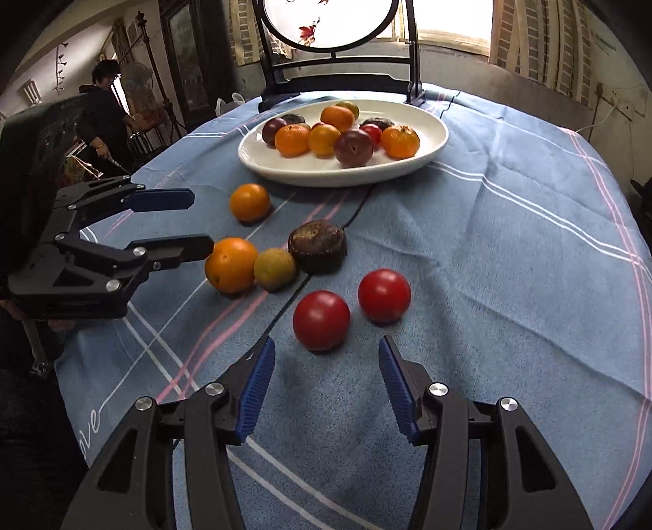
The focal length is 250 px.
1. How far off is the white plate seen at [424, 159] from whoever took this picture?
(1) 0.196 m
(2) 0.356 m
1
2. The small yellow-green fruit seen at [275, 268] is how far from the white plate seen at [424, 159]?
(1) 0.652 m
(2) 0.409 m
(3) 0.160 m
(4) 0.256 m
3
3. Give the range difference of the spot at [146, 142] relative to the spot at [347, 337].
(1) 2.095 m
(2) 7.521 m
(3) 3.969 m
1
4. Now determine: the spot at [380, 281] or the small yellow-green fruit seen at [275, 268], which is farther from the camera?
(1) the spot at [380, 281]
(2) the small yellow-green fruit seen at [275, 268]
2
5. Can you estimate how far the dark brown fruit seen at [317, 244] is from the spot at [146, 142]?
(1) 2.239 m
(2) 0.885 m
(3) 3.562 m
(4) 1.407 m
3
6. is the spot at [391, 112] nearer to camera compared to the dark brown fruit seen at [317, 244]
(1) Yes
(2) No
2
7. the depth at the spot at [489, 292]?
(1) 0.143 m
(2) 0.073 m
1
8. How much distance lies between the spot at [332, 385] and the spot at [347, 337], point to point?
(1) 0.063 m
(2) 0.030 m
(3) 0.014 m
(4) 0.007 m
2
